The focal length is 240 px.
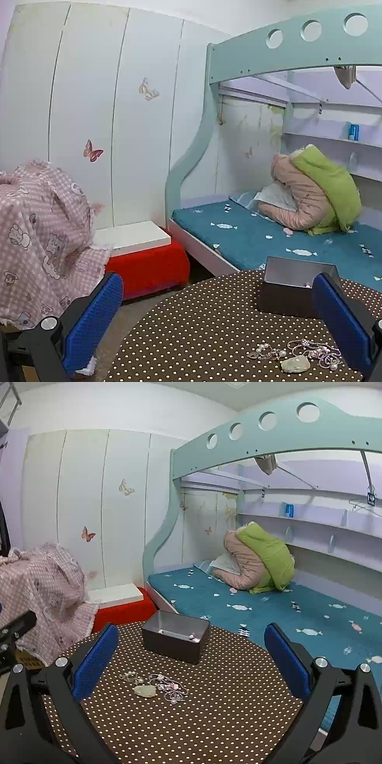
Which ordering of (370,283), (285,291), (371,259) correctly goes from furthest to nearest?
(371,259) > (370,283) > (285,291)

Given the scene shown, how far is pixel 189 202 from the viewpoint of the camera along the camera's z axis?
1744mm

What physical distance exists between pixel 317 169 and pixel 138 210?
3.987ft

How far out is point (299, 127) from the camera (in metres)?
1.937

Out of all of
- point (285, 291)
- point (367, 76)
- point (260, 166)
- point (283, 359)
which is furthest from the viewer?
point (260, 166)

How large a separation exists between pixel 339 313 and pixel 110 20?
5.452 ft

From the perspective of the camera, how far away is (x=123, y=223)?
60.39 inches

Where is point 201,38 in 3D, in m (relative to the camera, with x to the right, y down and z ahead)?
(0.044, -1.112, 1.468)

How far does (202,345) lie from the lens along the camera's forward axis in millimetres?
298

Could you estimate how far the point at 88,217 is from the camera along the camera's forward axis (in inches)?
44.18

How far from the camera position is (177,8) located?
132.8cm

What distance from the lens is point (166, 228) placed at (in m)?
1.684

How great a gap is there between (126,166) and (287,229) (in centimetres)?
109.7

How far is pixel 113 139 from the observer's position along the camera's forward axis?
138.1cm

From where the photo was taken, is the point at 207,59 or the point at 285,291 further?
the point at 207,59

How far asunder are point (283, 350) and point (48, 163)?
4.337 feet

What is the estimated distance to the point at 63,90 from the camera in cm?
114.7

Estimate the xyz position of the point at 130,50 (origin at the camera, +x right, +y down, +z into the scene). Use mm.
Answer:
(-400, -880, 1276)

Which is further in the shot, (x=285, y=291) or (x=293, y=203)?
(x=293, y=203)

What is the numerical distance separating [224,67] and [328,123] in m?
0.992

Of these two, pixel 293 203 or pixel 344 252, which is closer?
pixel 344 252

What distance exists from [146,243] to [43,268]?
28.85 inches

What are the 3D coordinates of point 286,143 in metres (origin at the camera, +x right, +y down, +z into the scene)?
(0.881, -0.455, 2.074)
